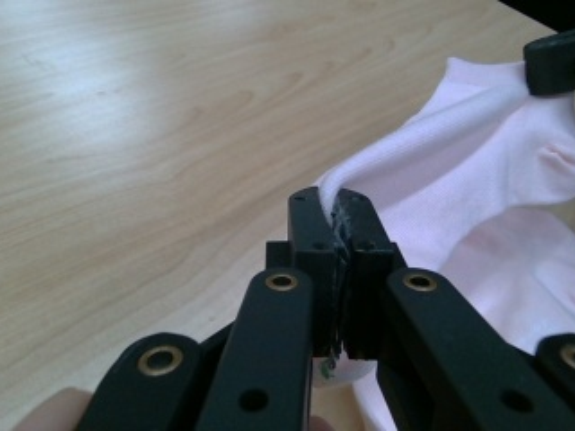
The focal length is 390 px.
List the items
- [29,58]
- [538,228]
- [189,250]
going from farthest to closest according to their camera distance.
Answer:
[29,58] > [538,228] > [189,250]

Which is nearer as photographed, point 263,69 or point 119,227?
point 119,227

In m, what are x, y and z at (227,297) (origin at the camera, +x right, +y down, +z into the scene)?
(-0.028, 0.038, 0.183)

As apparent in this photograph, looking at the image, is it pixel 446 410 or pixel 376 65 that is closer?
pixel 446 410

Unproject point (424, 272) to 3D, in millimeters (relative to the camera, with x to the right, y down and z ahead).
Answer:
(27, 11, 76)

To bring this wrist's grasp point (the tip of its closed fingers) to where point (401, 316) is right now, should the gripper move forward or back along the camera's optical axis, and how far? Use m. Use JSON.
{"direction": "back", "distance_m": 0.046}

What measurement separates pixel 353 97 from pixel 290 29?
10.6cm

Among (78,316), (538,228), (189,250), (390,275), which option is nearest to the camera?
(390,275)

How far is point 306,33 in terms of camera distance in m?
0.353

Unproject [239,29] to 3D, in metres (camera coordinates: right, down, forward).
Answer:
(-0.042, -0.163, 0.339)

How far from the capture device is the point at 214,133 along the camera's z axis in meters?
0.251

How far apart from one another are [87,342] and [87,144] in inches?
4.78

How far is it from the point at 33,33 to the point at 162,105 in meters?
0.126

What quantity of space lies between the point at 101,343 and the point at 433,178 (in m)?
0.150

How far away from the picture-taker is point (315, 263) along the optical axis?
81mm

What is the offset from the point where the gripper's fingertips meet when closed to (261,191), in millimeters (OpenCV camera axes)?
(-25, -21, 114)

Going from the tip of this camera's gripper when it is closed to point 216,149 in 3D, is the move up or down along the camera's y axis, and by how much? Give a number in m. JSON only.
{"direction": "up", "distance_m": 0.047}

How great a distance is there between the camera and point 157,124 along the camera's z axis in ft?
0.812

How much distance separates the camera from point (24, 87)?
249 mm

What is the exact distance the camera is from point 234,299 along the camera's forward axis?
183 mm

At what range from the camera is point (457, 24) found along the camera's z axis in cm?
41.7

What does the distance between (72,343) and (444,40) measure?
40.7 centimetres

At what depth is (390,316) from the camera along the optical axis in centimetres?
7.1

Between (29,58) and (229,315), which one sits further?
(29,58)

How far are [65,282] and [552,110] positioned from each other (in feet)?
0.770

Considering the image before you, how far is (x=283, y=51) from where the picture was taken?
32.8cm

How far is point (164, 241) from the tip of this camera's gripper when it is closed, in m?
0.111
